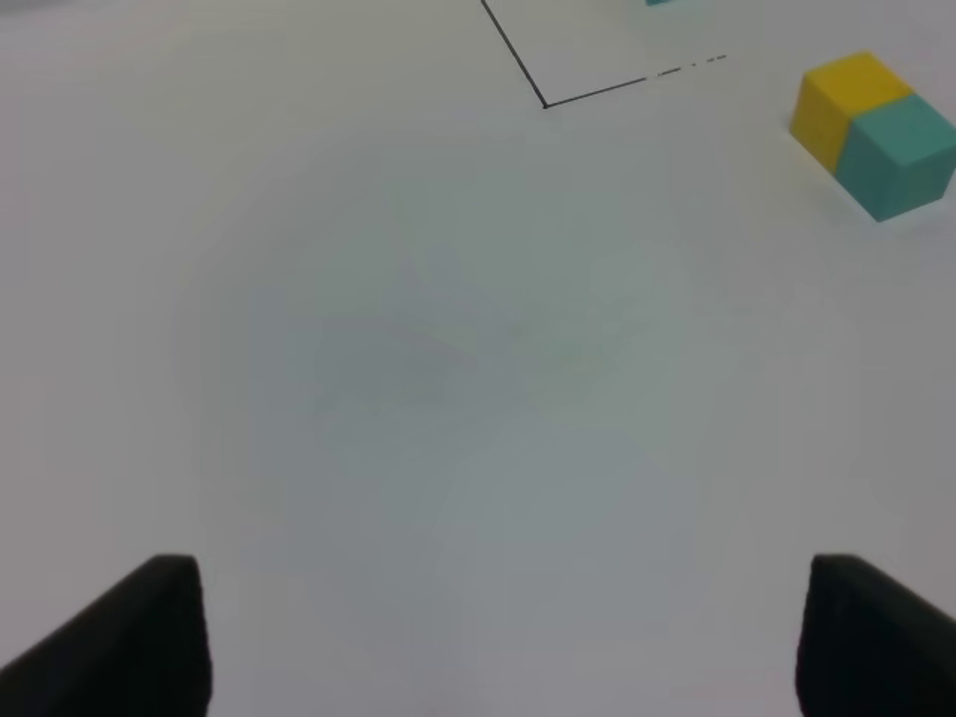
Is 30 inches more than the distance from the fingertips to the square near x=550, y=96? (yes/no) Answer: Yes.
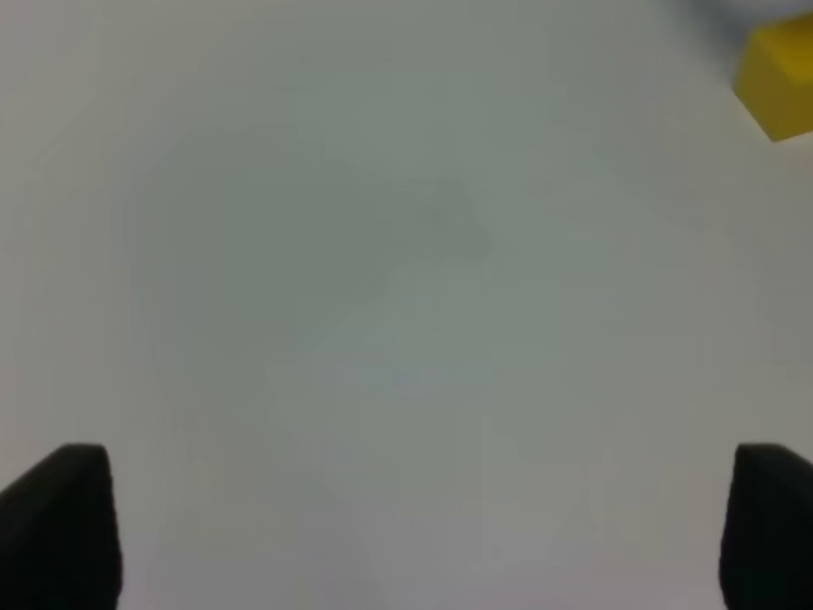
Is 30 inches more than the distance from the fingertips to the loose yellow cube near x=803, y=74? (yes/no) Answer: Yes.
